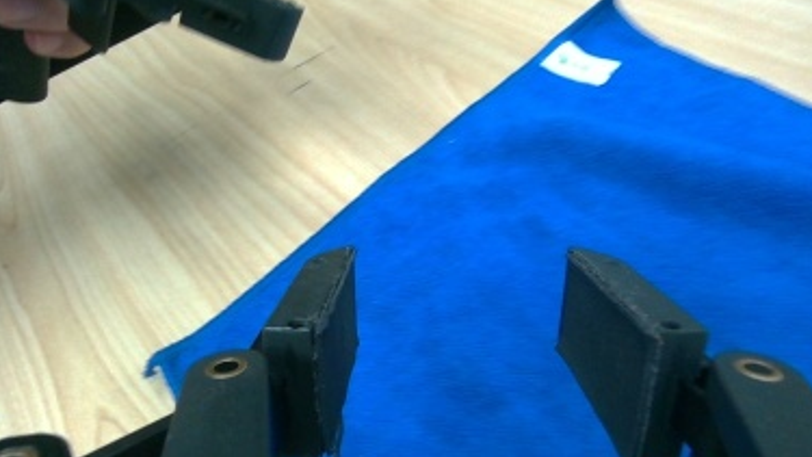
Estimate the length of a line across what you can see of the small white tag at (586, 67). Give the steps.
True size ≈ 3.5 cm
Edge pixels: (550, 53), (608, 76)
Size in the image = √((608 - 550)² + (76 - 53)²) = 62 px
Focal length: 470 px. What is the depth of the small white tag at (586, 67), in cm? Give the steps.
Depth = focal length × true size / size in the image = 470 × 3.5 / 62 = 26.5 cm
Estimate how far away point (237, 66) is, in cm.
31.3
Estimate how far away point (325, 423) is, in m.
0.075
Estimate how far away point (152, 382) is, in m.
0.187
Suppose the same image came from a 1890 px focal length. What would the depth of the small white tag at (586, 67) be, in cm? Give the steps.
Depth = focal length × true size / size in the image = 1890 × 3.5 / 62 = 106.7 cm
